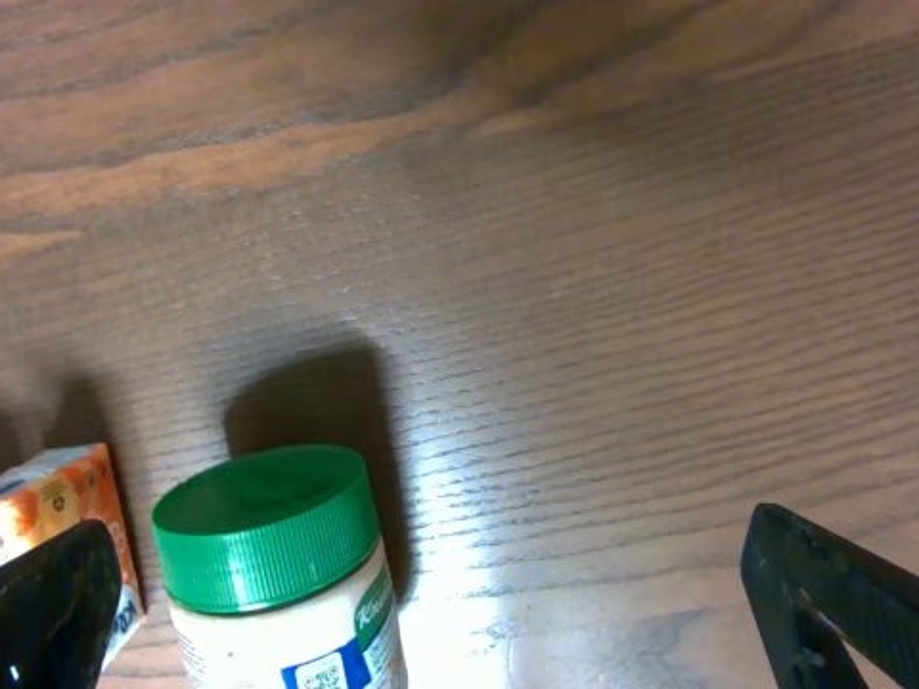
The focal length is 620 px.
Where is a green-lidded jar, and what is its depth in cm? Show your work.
Position in the image: (267, 533)
Edges: (170, 600), (384, 559)
Apparent span = sqrt((384 - 170)^2 + (600 - 559)^2) = 218 px
Physical span: about 6.0 cm
Depth = focal length * physical span / apparent span = 620 * 6.0 / 218 = 17.1 cm
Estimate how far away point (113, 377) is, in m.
0.225
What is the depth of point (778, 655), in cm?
8.7
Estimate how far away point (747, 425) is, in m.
0.212
